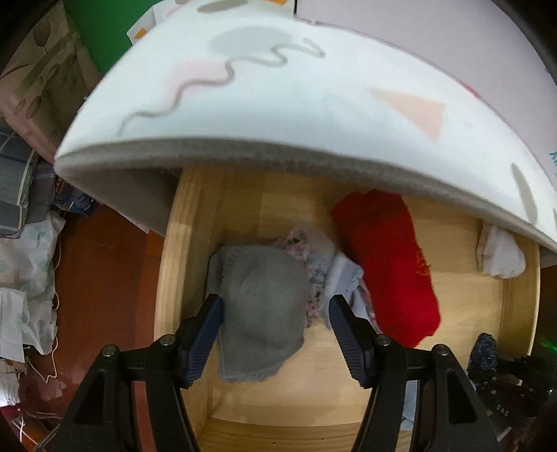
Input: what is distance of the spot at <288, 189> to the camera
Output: 18.5 cm.
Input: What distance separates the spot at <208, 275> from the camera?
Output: 13.2 cm.
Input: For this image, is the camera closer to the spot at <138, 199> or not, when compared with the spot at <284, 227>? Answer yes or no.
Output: Yes.
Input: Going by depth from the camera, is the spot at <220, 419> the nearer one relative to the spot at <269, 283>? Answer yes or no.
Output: No.
